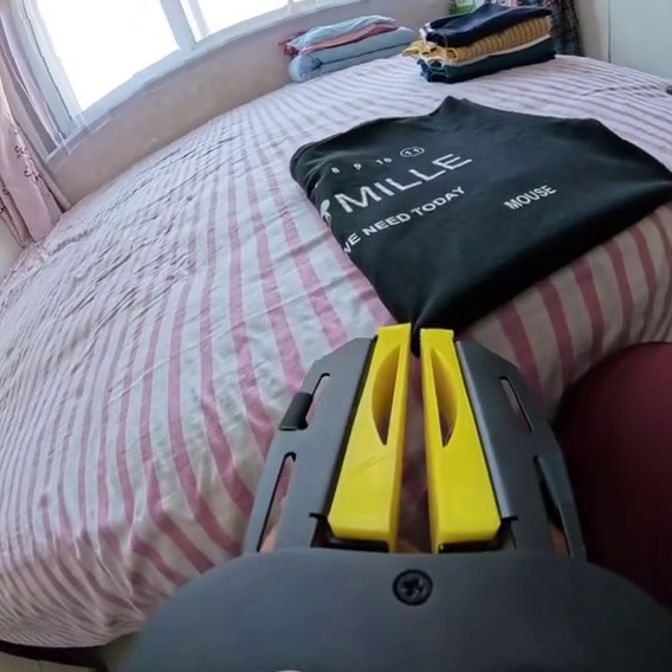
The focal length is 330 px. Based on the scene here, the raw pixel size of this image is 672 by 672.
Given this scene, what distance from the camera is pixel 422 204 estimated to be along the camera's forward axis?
0.283 metres

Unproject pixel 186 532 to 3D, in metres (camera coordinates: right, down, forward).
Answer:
(-0.120, 0.148, 0.221)

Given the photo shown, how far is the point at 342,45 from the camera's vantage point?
4.144 feet

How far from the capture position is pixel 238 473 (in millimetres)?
217

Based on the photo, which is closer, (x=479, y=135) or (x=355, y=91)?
(x=479, y=135)

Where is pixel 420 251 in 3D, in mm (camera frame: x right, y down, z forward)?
(62, -63, 237)

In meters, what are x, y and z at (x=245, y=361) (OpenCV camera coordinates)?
(-0.071, 0.020, 0.258)

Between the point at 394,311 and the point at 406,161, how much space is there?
9.69 inches

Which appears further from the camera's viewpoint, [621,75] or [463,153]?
[621,75]

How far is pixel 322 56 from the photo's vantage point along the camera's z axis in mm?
1286

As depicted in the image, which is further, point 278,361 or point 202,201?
point 202,201

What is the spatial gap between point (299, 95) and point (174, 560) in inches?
56.68

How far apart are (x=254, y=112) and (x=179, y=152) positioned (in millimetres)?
352

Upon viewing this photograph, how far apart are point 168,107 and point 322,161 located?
2.002 m

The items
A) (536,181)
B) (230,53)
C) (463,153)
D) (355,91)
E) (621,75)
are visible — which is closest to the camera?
(536,181)

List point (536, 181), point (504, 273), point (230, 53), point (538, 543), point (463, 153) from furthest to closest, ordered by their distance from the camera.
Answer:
point (230, 53), point (463, 153), point (536, 181), point (504, 273), point (538, 543)

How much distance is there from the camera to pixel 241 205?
49.5 cm

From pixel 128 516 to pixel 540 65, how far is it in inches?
44.90

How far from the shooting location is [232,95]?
169.0 centimetres

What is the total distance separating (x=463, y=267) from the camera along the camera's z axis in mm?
210

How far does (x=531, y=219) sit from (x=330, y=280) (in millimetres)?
169

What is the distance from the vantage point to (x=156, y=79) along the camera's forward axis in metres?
1.540

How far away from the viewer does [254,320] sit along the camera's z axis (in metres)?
0.287
